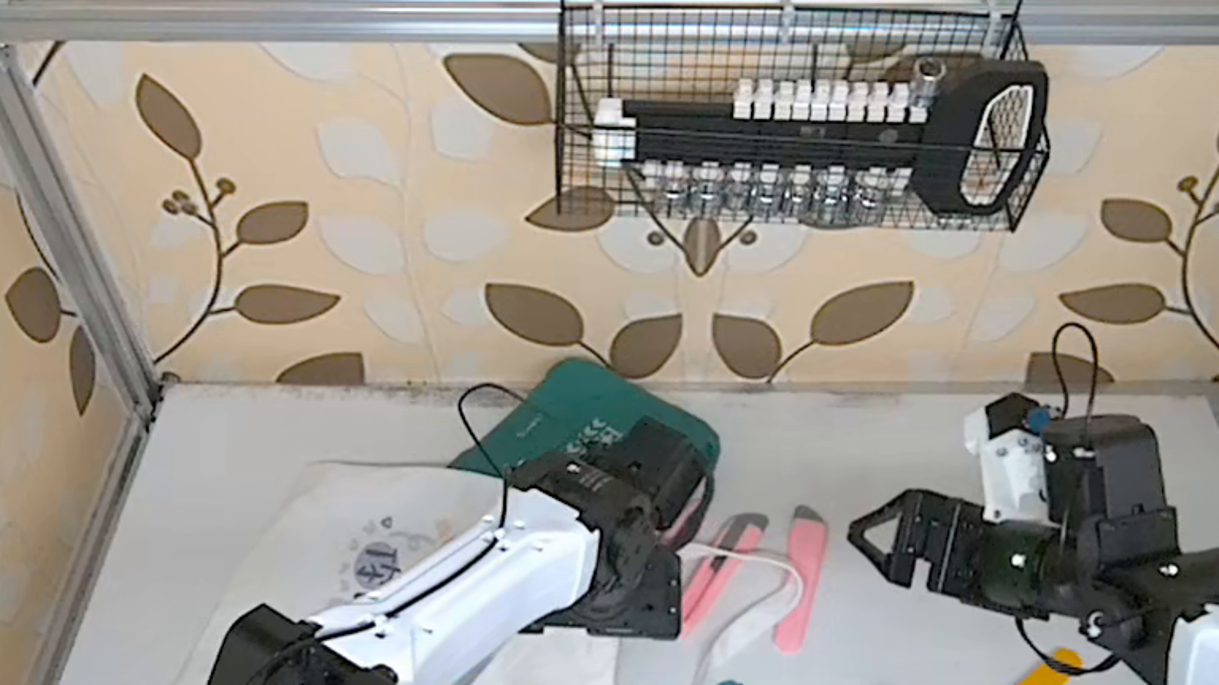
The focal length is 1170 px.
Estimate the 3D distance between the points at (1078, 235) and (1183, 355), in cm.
21.7
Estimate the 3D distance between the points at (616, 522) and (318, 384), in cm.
67.2
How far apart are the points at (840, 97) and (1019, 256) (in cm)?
39.0
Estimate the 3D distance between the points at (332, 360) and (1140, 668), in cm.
87.0
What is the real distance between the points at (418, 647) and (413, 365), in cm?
73.8
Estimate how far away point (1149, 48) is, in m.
0.965
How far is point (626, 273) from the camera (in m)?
1.150
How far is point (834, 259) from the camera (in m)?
1.138
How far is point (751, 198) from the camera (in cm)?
90.0
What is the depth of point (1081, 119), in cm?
101.9
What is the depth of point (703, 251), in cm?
113.2
